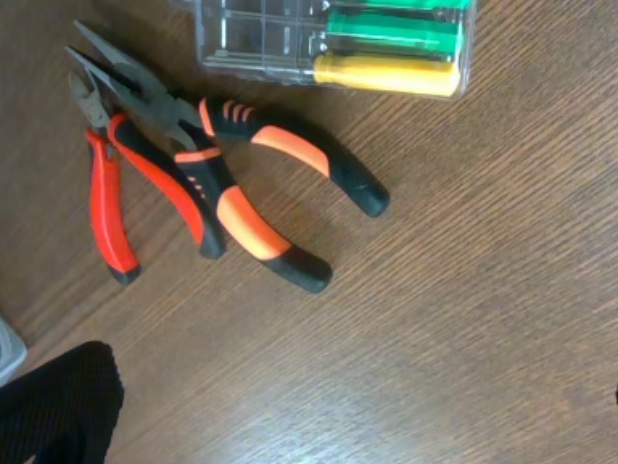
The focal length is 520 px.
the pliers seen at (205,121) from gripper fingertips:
16.2cm
